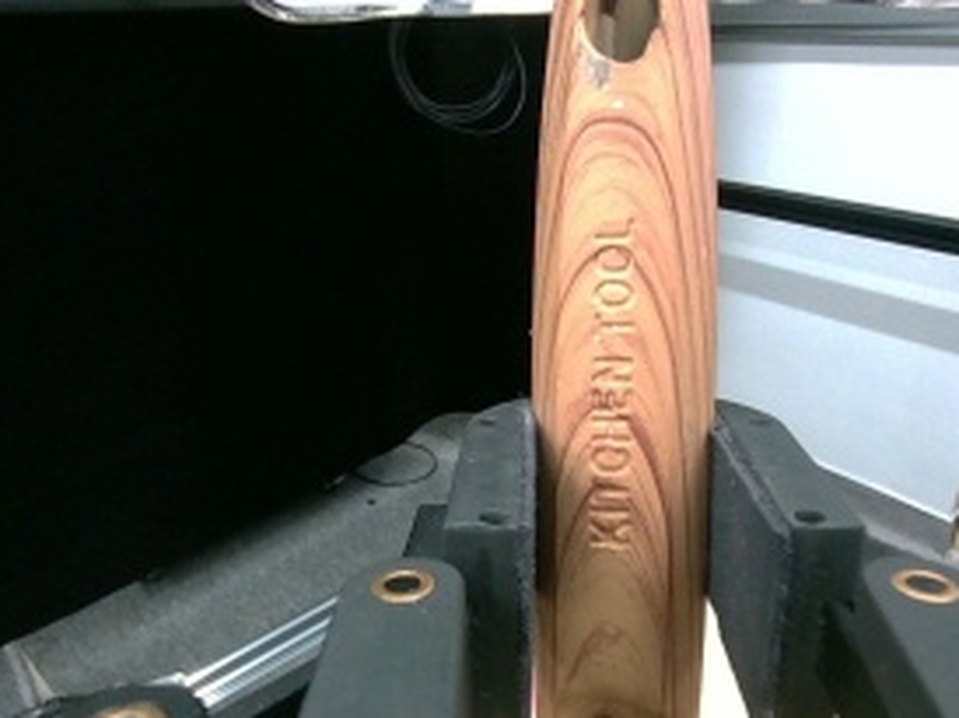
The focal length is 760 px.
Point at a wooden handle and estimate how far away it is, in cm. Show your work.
Location: (628, 187)
Endpoints: (537, 411), (712, 411)
Size in pixels = 712 − 537 = 175 px
Actual size ≈ 2.2 cm
Distance from the camera = focal length × actual size / size in pixels = 760 × 2.2 / 175 = 9.6 cm
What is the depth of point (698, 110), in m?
0.092
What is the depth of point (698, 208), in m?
0.093
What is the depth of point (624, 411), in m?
0.093
